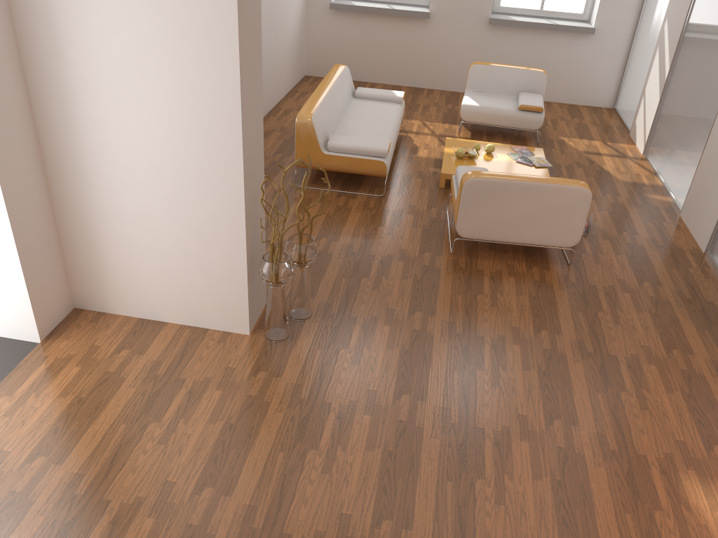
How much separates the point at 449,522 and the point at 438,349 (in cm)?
120

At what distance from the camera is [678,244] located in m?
5.08

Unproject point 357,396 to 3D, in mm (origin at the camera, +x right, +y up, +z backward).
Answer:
(-9, -684, -3325)

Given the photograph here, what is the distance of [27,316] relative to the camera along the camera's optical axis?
11.4ft

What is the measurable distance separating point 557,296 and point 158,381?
266 centimetres

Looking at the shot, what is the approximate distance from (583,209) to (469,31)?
15.4 ft

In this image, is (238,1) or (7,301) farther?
(7,301)

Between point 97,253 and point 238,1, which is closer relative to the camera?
point 238,1

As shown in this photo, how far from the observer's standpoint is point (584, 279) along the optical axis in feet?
14.8

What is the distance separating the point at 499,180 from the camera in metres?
4.33

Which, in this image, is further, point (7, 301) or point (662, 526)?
point (7, 301)

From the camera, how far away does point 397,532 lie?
264 cm

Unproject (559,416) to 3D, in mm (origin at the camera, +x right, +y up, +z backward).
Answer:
(1064, -782, -3294)

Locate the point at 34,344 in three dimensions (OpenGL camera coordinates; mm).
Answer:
(-2441, -567, -4680)

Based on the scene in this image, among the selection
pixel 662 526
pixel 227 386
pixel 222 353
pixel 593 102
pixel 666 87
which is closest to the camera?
pixel 662 526

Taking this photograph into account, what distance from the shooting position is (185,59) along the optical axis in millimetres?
2926

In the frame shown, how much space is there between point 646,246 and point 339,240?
8.16 ft

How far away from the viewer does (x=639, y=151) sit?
698 cm

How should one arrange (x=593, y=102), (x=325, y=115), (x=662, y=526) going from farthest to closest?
(x=593, y=102) → (x=325, y=115) → (x=662, y=526)

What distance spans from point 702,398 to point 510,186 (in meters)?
1.78

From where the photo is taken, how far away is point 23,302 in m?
3.41

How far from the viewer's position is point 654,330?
4024 millimetres

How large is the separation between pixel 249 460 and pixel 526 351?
1.78m
